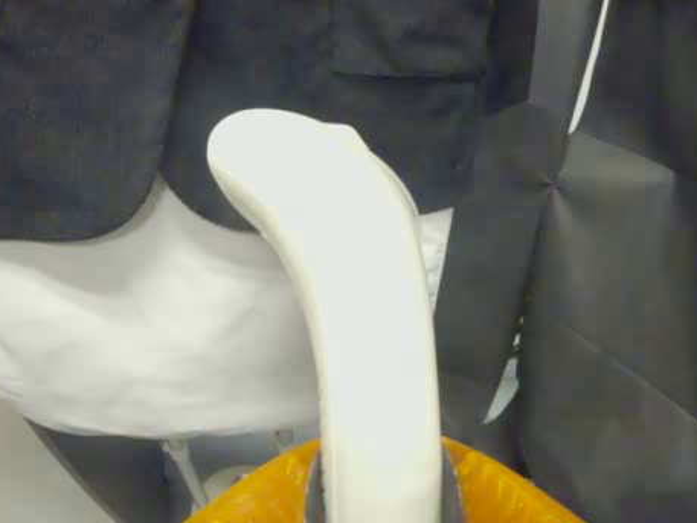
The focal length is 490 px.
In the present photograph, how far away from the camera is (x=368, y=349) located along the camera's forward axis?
11.8 cm

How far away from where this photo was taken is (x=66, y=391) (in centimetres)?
30.3

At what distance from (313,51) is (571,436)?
0.950 metres

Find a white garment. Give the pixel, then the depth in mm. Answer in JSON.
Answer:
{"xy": [133, 319], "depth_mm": 291}

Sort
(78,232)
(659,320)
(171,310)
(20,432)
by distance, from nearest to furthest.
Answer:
1. (78,232)
2. (171,310)
3. (20,432)
4. (659,320)

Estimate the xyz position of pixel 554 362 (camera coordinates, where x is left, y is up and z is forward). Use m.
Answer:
(-0.407, -0.234, 0.903)

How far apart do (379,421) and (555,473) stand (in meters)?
1.031

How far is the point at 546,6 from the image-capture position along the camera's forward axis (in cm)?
67.1

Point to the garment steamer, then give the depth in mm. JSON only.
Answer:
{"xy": [346, 334], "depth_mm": 120}

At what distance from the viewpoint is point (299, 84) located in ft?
0.809

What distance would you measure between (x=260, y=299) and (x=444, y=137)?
0.159 m

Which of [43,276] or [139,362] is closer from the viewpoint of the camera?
[43,276]

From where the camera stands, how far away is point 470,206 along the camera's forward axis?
0.856 m

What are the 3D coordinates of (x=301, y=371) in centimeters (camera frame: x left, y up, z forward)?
(3.4, -8.7, 33.4)

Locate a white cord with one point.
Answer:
(595, 52)

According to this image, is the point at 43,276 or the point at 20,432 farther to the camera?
the point at 20,432

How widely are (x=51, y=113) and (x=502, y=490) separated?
277 mm

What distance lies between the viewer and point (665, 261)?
0.651 meters

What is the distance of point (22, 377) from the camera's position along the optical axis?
29.1 cm

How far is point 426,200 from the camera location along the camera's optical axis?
0.297 m
